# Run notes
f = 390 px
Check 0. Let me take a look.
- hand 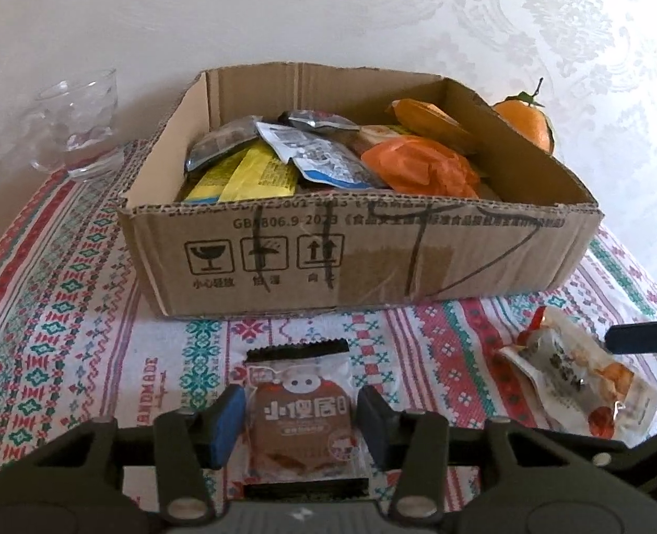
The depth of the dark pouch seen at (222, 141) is 268 millimeters.
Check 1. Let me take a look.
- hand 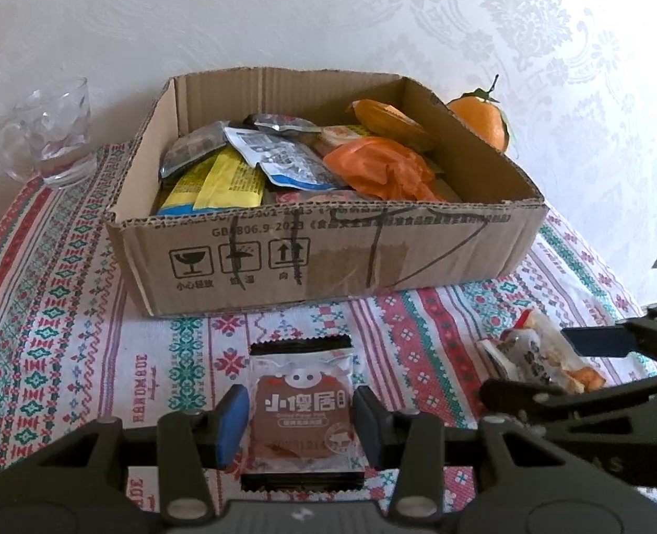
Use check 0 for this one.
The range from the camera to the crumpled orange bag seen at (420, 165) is 268 millimeters.
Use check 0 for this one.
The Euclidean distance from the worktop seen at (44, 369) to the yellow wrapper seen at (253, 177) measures 171 millimeters.
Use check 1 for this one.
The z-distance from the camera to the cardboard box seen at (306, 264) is 202 millimeters.
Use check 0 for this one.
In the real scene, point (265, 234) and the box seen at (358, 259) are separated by 45 millimeters, point to point.
